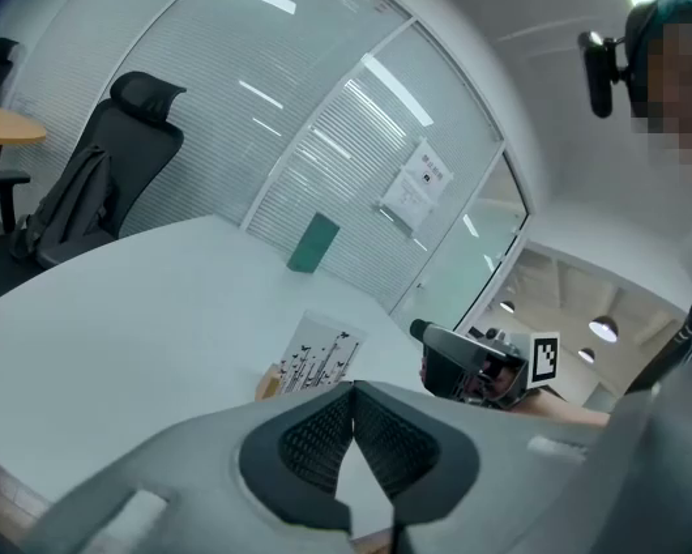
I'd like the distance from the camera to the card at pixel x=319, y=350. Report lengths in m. around 0.224m
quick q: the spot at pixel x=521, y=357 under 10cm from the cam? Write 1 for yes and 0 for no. 0
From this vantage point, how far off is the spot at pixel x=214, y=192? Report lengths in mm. around 817mm
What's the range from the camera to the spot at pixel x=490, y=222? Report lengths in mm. around 1486mm
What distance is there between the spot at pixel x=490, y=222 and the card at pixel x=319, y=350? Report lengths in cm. around 191.4cm
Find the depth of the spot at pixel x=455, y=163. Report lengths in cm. around 113.5cm
